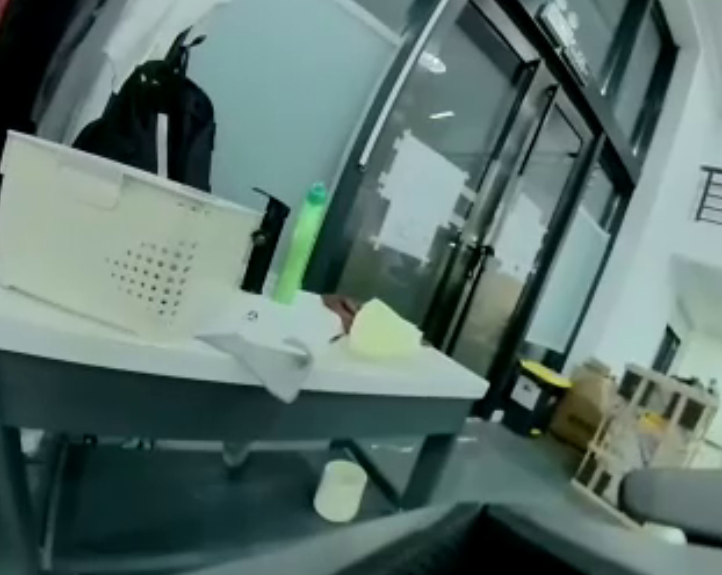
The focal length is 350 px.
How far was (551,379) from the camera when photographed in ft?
7.74

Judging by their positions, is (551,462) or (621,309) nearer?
(551,462)

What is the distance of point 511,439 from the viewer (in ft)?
7.30

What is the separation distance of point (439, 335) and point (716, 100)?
5.14m

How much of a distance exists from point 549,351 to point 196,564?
3.21 m

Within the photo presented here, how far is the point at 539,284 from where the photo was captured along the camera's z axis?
2.41 m

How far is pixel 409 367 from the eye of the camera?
0.56 metres

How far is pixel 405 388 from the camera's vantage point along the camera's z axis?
496mm

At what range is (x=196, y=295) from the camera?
39.7cm

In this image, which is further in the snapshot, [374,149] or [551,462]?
[551,462]

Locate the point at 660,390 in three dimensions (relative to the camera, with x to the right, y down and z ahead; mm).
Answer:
(1677, 578, 1450)

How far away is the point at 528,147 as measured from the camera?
6.414 ft

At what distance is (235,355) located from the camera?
376mm

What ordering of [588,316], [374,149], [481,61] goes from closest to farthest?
1. [374,149]
2. [481,61]
3. [588,316]

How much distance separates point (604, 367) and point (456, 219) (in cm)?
189.8

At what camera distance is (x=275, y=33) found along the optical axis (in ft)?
4.28

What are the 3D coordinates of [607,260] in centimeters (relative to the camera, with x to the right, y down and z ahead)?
(236.5, -32.5, 286.7)

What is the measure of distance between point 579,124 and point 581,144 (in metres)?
0.18

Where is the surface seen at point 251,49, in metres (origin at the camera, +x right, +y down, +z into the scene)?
(-0.464, -0.909, 1.290)

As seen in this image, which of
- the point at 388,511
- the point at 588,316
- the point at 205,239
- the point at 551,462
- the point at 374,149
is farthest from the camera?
the point at 588,316

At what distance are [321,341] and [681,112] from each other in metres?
4.26

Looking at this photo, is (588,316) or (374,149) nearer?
(374,149)

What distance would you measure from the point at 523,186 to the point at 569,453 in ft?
6.83
